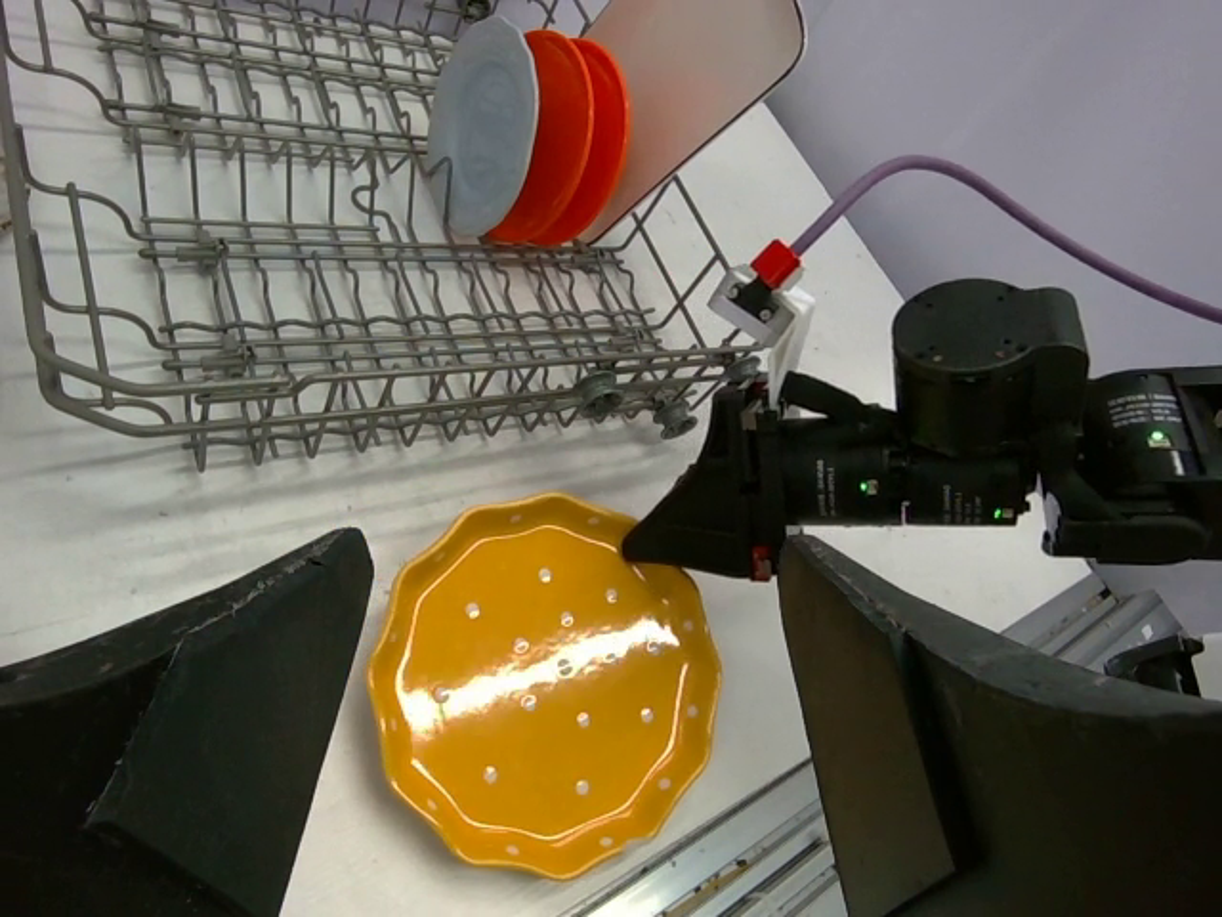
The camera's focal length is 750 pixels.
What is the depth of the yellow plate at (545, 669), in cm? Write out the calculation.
True size ~ 19.1 cm
Edges: (419, 557), (667, 814)
Apparent size = sqrt((667 - 419)**2 + (814 - 557)**2) = 357 px
Distance from the camera = focal length * true size / apparent size = 750 * 19.1 / 357 = 40.1 cm
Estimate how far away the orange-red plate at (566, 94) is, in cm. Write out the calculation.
True size ~ 13.5 cm
Edges: (531, 237), (567, 38)
Apparent size = sqrt((567 - 531)**2 + (237 - 38)**2) = 202 px
Distance from the camera = focal length * true size / apparent size = 750 * 13.5 / 202 = 50.1 cm
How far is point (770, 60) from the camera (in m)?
0.477
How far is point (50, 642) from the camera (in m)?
0.340
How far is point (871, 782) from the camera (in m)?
0.099
